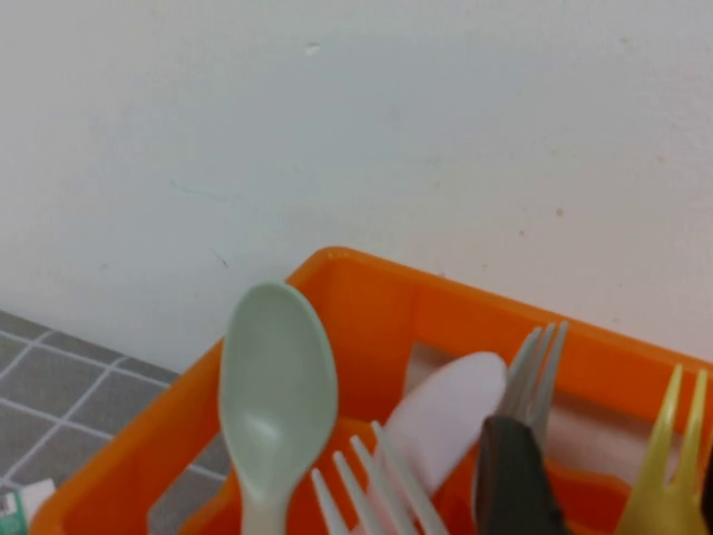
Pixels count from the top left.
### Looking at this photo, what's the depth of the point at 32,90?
0.310 m

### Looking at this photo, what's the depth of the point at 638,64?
0.225 m

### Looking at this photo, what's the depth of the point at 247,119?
0.282 m

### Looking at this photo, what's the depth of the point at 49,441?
0.314 m

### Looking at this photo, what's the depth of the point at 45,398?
0.336 m

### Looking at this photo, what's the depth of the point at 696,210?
0.240 m

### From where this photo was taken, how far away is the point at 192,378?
0.197 m

